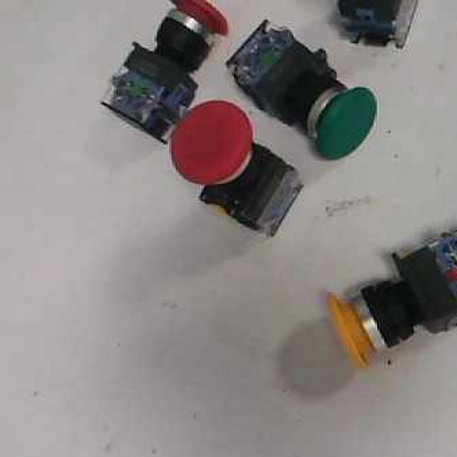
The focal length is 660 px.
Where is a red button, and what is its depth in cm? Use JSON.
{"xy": [210, 145], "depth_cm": 28.1}
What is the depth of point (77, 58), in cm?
40.7
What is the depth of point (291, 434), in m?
0.319
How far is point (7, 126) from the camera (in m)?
0.412
